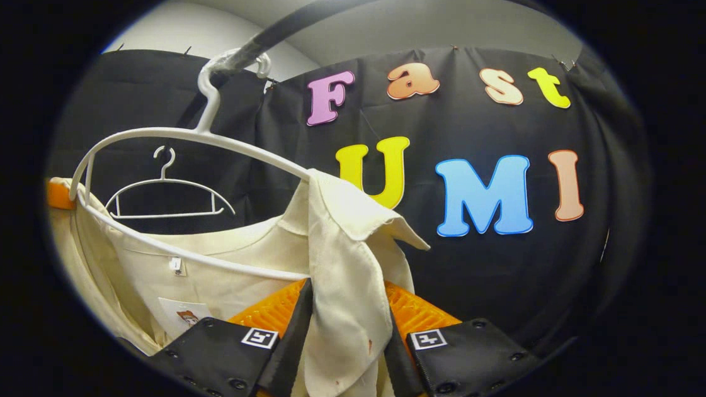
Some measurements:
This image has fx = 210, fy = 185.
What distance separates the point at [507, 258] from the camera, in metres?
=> Around 0.494 metres
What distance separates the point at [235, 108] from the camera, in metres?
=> Around 0.888 metres
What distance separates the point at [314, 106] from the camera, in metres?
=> Around 0.906 metres
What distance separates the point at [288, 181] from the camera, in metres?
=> Around 0.859 metres
